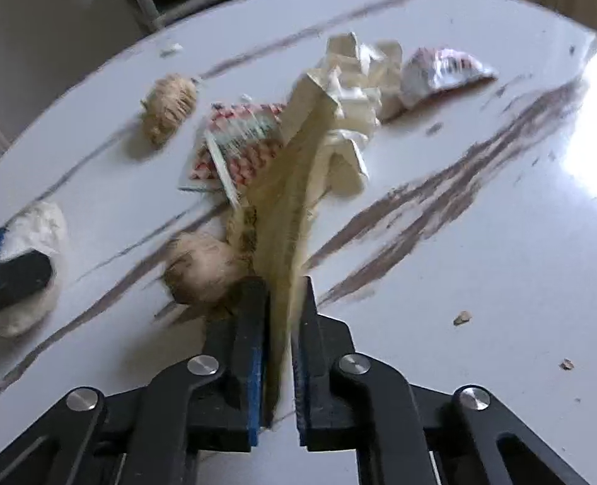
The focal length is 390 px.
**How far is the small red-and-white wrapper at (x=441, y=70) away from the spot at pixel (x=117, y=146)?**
From the small red-and-white wrapper at (x=441, y=70) to the spot at pixel (x=117, y=146) it is 21.5 centimetres.

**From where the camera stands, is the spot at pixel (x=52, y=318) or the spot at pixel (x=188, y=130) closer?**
Between the spot at pixel (x=188, y=130) and the spot at pixel (x=52, y=318), the nearer to the camera turns out to be the spot at pixel (x=52, y=318).

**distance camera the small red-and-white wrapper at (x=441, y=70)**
The camera sees the small red-and-white wrapper at (x=441, y=70) at a depth of 19.4 centimetres.

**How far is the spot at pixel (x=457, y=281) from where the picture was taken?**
The distance between the lens and the spot at pixel (x=457, y=281) is 14.7 centimetres.

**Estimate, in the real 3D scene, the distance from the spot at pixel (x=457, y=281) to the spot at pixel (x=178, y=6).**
The spot at pixel (x=457, y=281) and the spot at pixel (x=178, y=6) sit about 81.3 centimetres from each other.

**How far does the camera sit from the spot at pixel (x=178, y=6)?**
The distance from the camera to the spot at pixel (x=178, y=6) is 69.0 centimetres.

